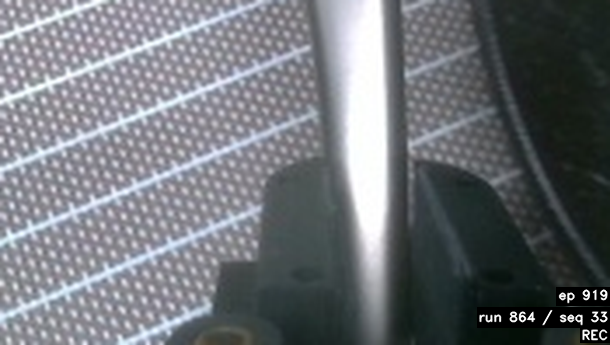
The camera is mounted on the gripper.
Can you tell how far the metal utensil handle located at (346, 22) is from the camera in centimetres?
9.6 centimeters
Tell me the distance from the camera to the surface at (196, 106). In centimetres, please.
14.1 centimeters
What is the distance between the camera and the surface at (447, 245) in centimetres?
8.1 centimeters
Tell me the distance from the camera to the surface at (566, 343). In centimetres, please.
7.0 centimeters
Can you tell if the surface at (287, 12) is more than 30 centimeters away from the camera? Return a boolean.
false
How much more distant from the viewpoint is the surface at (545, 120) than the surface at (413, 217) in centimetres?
2.1 centimeters
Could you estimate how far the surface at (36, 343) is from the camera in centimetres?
12.8 centimeters
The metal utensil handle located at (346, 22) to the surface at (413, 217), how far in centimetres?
2.6 centimeters
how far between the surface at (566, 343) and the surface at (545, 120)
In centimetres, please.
5.6 centimeters
